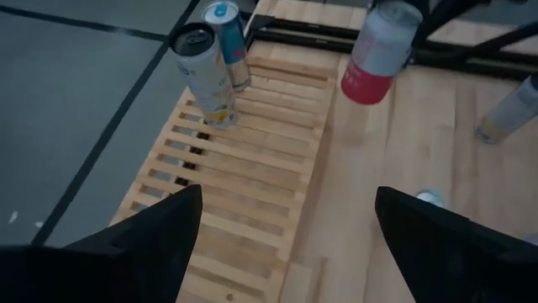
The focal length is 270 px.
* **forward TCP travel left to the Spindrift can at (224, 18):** 0.309 meters.
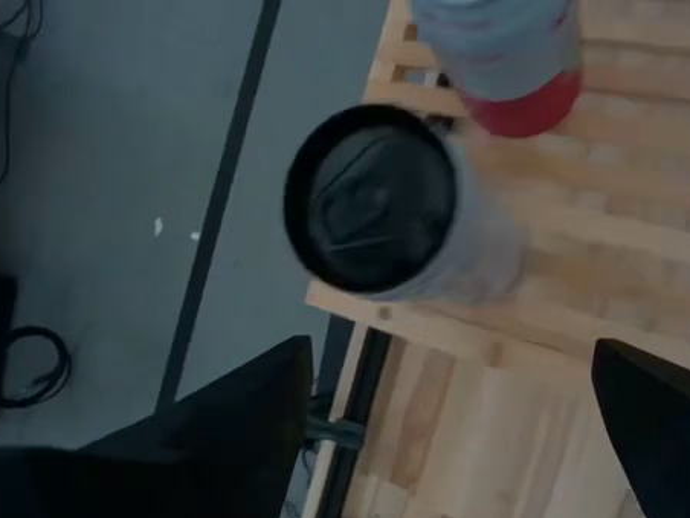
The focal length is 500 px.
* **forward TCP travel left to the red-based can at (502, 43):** 0.106 meters.
